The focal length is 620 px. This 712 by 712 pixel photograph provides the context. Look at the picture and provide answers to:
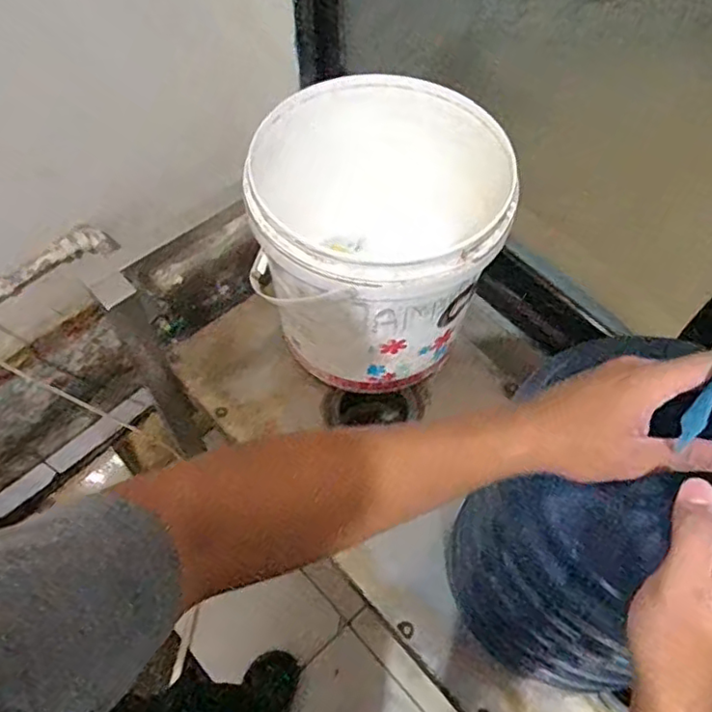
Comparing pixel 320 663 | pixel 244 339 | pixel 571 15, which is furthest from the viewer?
pixel 320 663

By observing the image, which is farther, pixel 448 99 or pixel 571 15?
pixel 448 99

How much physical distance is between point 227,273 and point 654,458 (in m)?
1.20

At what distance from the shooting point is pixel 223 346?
92.8 cm

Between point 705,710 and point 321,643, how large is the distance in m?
1.15

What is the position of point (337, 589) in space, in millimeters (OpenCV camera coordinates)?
(-42, 519, 1376)

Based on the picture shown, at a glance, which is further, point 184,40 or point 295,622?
point 295,622

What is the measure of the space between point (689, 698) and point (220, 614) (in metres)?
1.18

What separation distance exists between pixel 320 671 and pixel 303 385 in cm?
77.0

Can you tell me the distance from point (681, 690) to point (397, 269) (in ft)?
1.42

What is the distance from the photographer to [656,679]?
32.1 cm

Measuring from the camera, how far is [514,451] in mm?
403

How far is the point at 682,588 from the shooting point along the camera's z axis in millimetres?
317

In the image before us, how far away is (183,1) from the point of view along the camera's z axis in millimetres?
1026

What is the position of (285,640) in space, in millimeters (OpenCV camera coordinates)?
(-153, 612, 1336)

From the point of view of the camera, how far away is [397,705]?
51.04 inches

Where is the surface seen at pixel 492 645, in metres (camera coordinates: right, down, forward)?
(0.157, 0.334, 0.716)

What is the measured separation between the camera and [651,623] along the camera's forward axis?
12.80 inches

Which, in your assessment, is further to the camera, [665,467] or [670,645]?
[665,467]

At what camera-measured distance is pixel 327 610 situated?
4.472 ft

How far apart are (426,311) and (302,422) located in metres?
0.27

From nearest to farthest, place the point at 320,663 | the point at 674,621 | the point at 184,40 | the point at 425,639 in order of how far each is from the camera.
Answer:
the point at 674,621
the point at 425,639
the point at 184,40
the point at 320,663

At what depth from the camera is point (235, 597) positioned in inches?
52.80
